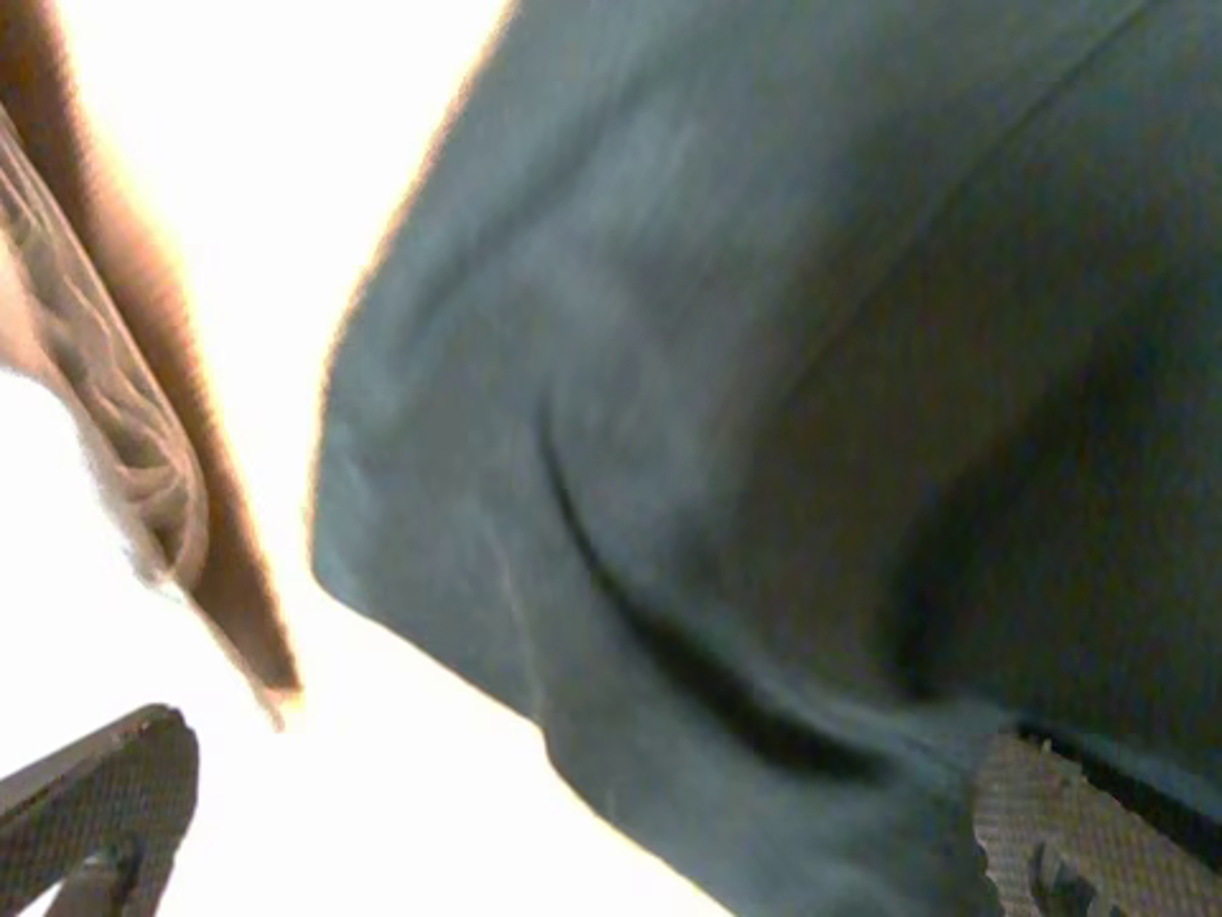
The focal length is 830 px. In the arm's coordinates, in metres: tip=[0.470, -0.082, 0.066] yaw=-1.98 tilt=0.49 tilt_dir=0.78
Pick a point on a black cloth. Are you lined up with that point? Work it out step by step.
Black cloth: at (864, 406)
Where the gripper would land: (741, 563)
Offset right in the image ≈ 0.018 m
Offset up in the image ≈ 0.031 m
Image right, in the arm's axes = (cos(yaw), sin(yaw)) = (cos(-1.98), sin(-1.98)) = (-0.398, -0.917)
Image up, in the arm's axes = (-sin(yaw), cos(yaw)) = (0.917, -0.398)
Move = offset right * image right + offset up * image up = 0.018 * (-0.398, -0.917) + 0.031 * (0.917, -0.398) = (0.021, -0.029) m
Goal = tip + move = (0.470, -0.082) + (0.021, -0.029) = (0.491, -0.111) m
Length of the move = sqrt(0.021^2 + (-0.029)^2) = 0.036 m
Lined up (within 0.02 m)? 0.036 >= 0.02, so no
